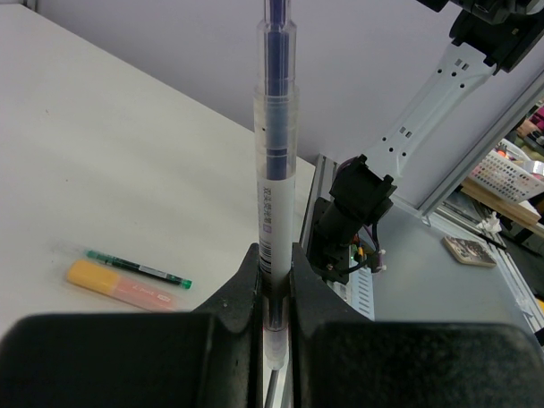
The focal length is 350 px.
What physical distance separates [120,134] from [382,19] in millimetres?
532

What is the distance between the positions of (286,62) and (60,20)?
945 mm

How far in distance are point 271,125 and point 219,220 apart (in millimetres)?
435

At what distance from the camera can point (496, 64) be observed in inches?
16.41

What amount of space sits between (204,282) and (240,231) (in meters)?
0.116

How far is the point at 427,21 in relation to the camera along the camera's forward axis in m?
0.664

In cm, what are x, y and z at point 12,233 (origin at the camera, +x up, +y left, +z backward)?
(-3.0, 25.8, -35.0)

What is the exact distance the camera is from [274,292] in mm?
113

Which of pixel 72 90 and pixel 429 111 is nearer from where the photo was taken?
pixel 429 111

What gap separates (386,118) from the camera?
0.776m

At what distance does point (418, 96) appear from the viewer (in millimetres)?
461

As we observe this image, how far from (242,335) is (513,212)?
1243 mm

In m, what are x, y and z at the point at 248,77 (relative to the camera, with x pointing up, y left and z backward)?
(0.282, 0.052, -0.784)

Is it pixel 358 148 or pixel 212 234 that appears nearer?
pixel 212 234

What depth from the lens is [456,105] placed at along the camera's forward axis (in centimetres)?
44.4

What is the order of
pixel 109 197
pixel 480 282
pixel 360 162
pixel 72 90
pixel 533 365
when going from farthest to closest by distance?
pixel 480 282, pixel 72 90, pixel 360 162, pixel 109 197, pixel 533 365

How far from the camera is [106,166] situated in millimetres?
484

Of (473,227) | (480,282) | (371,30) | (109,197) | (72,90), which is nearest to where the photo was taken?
(109,197)

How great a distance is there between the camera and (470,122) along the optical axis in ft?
2.464

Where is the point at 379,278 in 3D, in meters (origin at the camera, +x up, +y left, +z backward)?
(-0.126, -0.182, -0.585)

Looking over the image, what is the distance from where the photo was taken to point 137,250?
405 millimetres

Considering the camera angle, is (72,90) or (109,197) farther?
(72,90)

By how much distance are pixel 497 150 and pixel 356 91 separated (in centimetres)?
60.9
